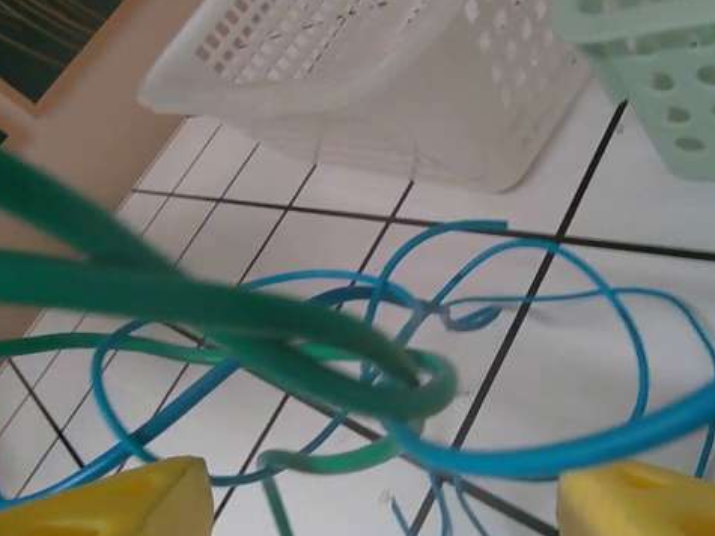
Question: Relative to the teal basket near (708,6), is steering to the left a move away from or toward it?
Answer: away from

Question: To centre the teal basket near (708,6) in the shot, which way should the camera pan, right or left?
Answer: right

